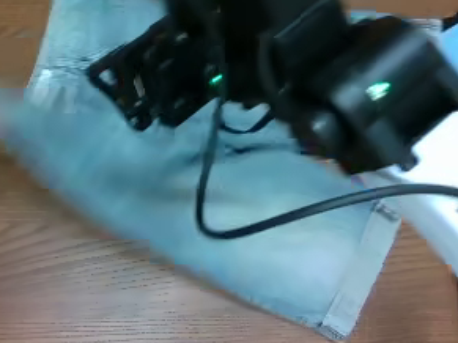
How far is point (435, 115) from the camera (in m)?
0.39
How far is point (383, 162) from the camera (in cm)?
39.0
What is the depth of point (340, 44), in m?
0.44
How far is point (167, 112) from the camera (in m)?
0.53
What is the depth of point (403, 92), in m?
0.39
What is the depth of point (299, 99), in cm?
41.3
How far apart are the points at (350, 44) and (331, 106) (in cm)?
4.3
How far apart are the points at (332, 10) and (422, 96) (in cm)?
7.7
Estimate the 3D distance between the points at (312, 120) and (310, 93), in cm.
1.9
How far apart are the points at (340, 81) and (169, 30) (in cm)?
16.7
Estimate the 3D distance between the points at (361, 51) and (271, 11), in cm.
5.6
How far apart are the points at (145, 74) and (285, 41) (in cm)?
12.7
